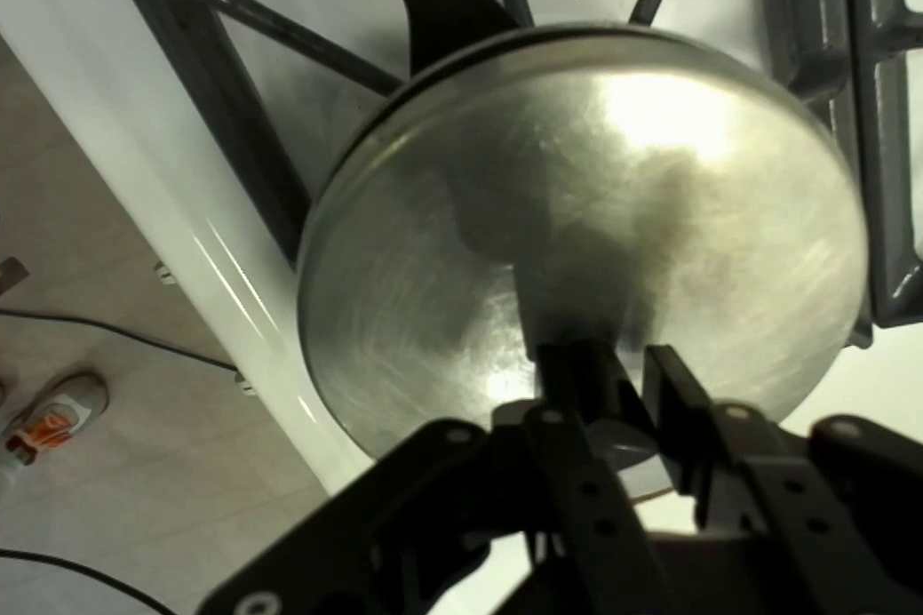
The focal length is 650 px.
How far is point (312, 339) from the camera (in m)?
0.16
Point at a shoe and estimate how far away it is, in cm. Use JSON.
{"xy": [73, 403], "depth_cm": 134.9}
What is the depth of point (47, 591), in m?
1.71
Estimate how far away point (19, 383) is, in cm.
140.5
